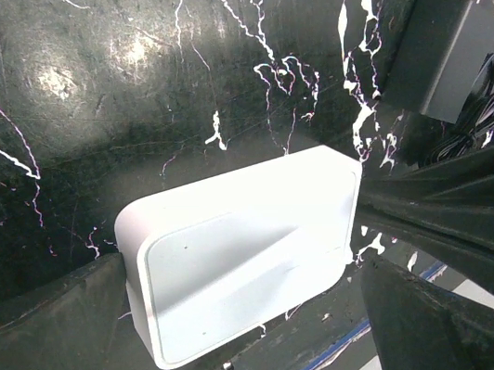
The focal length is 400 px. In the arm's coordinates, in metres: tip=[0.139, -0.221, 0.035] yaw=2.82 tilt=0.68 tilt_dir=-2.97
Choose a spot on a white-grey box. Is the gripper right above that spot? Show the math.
White-grey box: pixel (238, 251)
Going straight down, the gripper lands at: (234, 254)
Offset right in the picture ~ 0.002 m
Offset up in the picture ~ 0.001 m
Picture right, in the arm's axes = (cos(yaw), sin(yaw)) = (cos(2.82), sin(2.82)) = (-0.949, 0.316)
Picture up, in the arm's axes = (-sin(yaw), cos(yaw)) = (-0.316, -0.949)
Move = offset right * picture right + offset up * picture up = 0.002 * (-0.949, 0.316) + 0.001 * (-0.316, -0.949) = (-0.002, 0.000) m
New position = tip + move = (0.139, -0.221) + (-0.002, 0.000) = (0.137, -0.221) m
Distance to move = sqrt((-0.002)**2 + 0.000**2) = 0.002 m
Lined up (within 0.02 m)? 0.002 < 0.02, so yes
